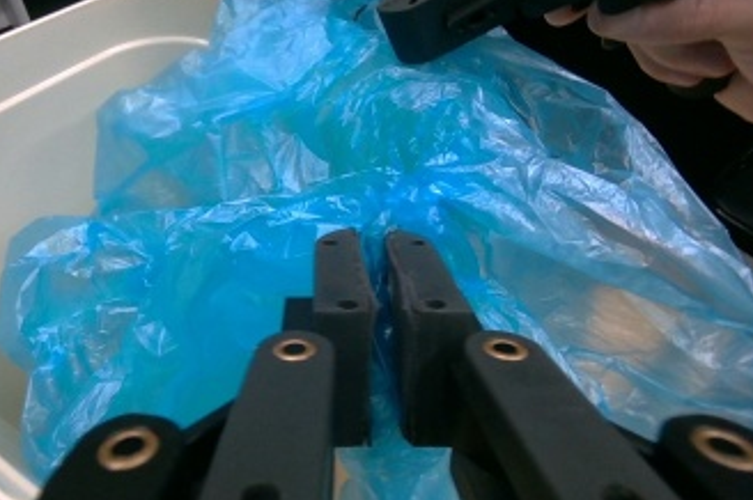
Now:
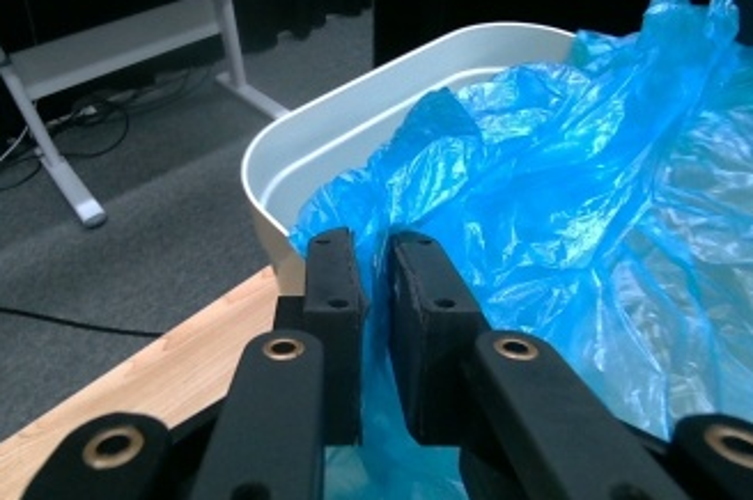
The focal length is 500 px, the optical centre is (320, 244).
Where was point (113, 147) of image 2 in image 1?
out of view
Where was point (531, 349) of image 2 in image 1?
on the gripper
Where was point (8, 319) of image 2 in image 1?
out of view
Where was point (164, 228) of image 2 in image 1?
out of view
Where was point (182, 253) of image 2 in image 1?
hidden
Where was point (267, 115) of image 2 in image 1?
hidden
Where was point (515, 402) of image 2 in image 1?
on the gripper
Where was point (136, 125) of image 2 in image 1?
out of view
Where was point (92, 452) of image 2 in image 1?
on the gripper
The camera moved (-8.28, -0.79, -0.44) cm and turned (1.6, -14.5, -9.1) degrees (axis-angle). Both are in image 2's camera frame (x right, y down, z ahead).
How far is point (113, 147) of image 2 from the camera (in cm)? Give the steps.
Match in image 1: out of view, so can't triangulate
Estimated depth: about 174.6 cm
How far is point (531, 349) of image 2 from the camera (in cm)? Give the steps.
Match in image 1: it moves with the camera, so can't triangulate
Estimated depth: about 7.1 cm
